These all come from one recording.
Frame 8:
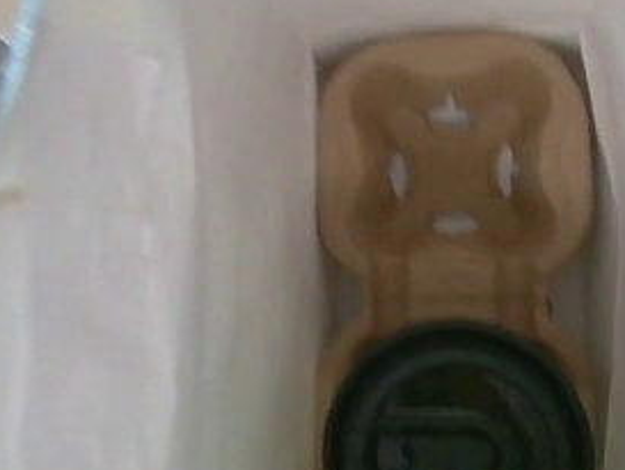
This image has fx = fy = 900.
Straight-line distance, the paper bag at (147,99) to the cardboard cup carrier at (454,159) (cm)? 21.9 cm
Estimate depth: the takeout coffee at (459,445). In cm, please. 29.0 cm
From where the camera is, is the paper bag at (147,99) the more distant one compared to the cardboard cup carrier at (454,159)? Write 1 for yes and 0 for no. 0
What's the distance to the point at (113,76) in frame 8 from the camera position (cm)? 18.9 cm
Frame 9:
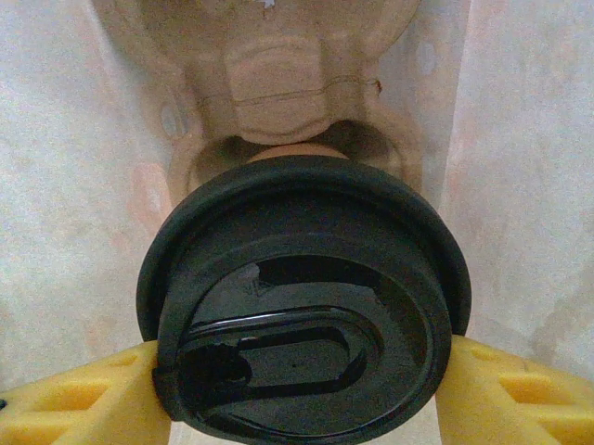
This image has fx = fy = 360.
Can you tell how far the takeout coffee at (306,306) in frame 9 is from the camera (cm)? 7.9 cm
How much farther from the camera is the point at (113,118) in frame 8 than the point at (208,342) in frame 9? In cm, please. 10.9 cm
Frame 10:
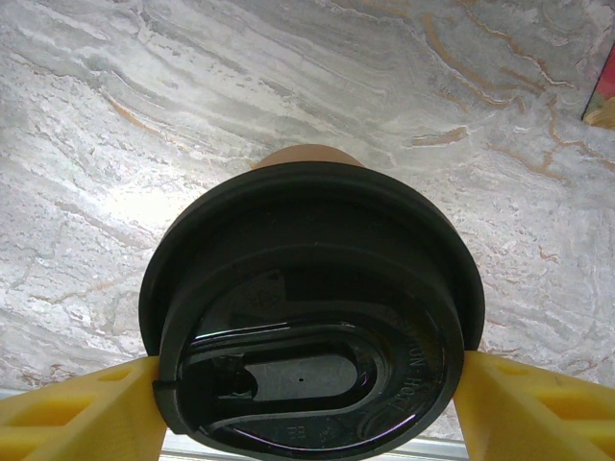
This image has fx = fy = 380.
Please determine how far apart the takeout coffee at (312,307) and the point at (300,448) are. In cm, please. 4.4 cm
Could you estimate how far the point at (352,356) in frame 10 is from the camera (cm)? 8.2 cm
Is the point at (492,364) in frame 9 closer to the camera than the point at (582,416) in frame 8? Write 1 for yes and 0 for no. 1
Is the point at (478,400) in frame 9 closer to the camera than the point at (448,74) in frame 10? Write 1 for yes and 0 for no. 1
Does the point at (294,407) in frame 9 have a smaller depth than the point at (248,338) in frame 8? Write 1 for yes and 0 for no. 1
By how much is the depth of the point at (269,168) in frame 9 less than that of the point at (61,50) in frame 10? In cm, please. 6.7 cm
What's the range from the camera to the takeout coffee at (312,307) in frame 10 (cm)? 7.7 cm
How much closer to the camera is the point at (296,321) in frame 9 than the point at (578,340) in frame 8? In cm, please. 27.8 cm
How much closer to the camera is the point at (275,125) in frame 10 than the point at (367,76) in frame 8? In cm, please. 20.3 cm
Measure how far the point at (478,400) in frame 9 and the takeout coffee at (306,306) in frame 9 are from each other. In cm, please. 3.8 cm
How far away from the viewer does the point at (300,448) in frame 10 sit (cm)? 9.6 cm
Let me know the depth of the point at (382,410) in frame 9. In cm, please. 9.3 cm
